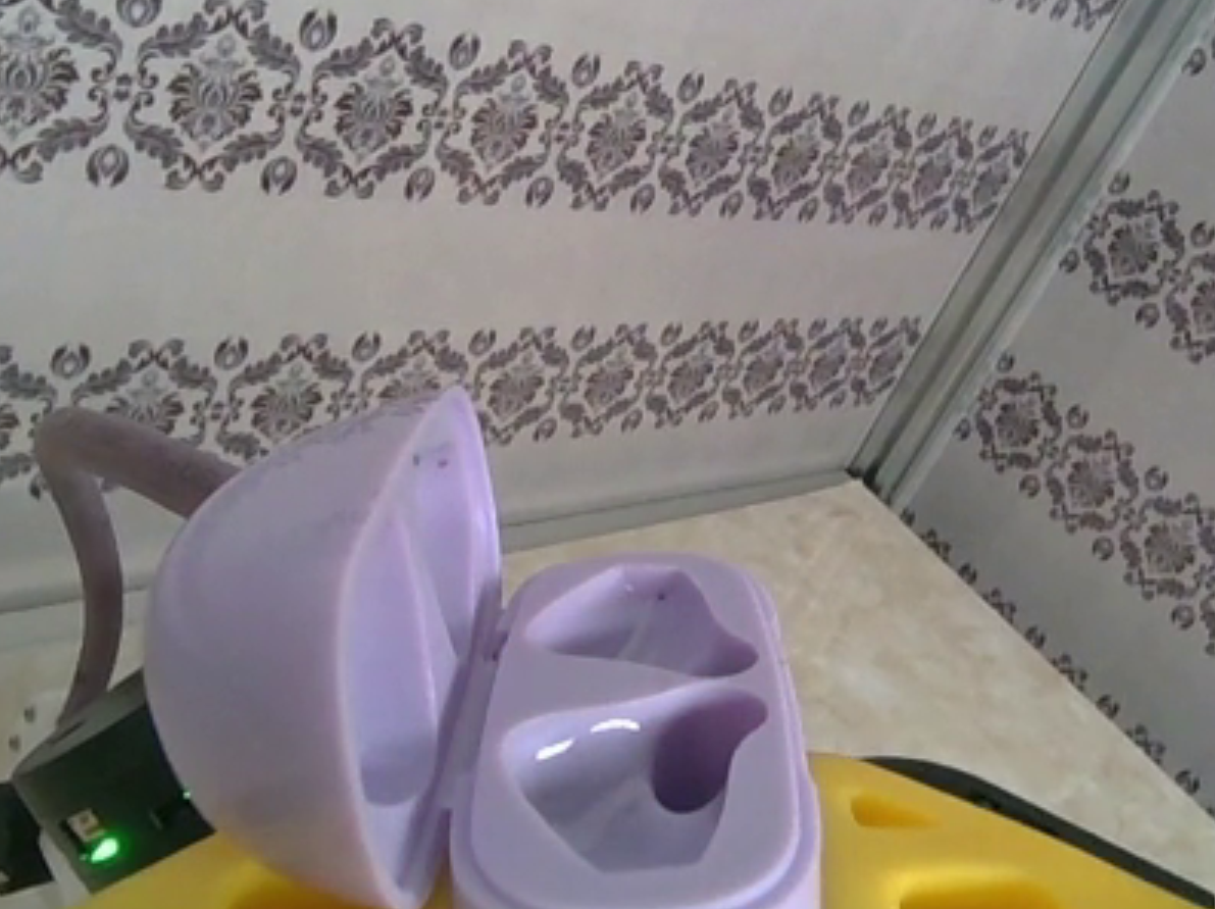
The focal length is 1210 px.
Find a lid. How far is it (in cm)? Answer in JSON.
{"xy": [325, 598], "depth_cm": 5.9}
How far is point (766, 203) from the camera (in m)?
0.603
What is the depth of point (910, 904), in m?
0.071
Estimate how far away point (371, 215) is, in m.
0.463
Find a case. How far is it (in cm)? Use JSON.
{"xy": [589, 742], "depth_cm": 7.6}
